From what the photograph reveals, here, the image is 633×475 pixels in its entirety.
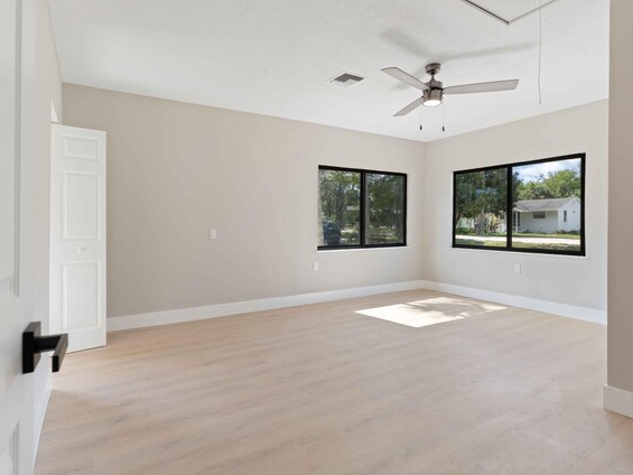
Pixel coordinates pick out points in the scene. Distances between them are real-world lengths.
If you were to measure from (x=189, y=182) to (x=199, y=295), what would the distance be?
140 centimetres

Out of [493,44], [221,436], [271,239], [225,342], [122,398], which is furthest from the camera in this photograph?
[271,239]

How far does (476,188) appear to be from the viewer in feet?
20.5

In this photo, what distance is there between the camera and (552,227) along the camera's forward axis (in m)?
5.28

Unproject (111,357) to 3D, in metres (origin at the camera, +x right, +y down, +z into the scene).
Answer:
(-1.83, 1.07, 3.40)

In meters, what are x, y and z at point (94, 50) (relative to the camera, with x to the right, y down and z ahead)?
(-1.92, -1.62, 3.31)

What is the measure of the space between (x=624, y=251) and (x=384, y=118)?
3.53 m

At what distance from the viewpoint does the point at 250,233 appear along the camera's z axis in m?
5.15

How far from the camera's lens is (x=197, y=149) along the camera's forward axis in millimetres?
4747

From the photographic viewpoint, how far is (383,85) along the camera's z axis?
412 centimetres

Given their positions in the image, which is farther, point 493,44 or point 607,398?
point 493,44

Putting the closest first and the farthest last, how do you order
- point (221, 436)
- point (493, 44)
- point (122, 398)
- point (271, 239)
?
point (221, 436)
point (122, 398)
point (493, 44)
point (271, 239)

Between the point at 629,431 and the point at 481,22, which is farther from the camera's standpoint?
the point at 481,22

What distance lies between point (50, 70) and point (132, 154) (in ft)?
4.93

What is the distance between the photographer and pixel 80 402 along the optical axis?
256 centimetres

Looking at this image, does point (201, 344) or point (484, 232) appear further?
point (484, 232)

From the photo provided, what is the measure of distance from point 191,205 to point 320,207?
2.01 m

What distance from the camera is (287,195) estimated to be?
18.0 feet

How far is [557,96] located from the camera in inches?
179

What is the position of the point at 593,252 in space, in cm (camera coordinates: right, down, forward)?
(339, 19, 481)

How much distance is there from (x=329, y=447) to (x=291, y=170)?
4.03 metres

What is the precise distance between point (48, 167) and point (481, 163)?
562 cm

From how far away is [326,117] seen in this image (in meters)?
5.37
